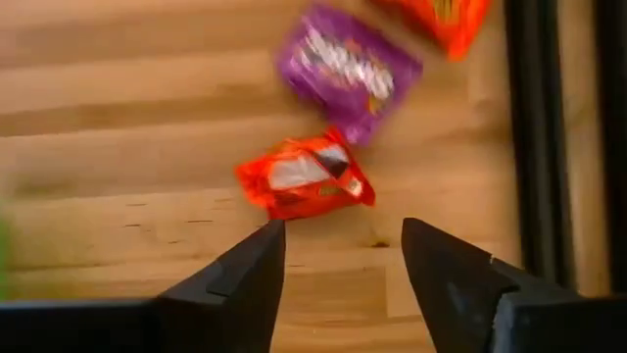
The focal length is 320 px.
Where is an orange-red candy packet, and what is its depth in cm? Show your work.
Position in the image: (306, 180)
Endpoints: (246, 193), (356, 165)
Apparent span = √((356 - 246)² + (193 - 165)²) = 114 px
Physical span ≈ 6.7 cm
Distance from the camera = focal length · physical span / apparent span = 320 · 6.7 / 114 = 18.8 cm
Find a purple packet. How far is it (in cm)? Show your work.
Position in the image: (347, 70)
Endpoints: (293, 34), (393, 108)
Apparent span = √((393 - 293)² + (108 - 34)²) = 124 px
Physical span ≈ 7.7 cm
Distance from the camera = focal length · physical span / apparent span = 320 · 7.7 / 124 = 19.9 cm
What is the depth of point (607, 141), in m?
0.19
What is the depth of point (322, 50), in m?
0.19
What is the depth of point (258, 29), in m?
0.20
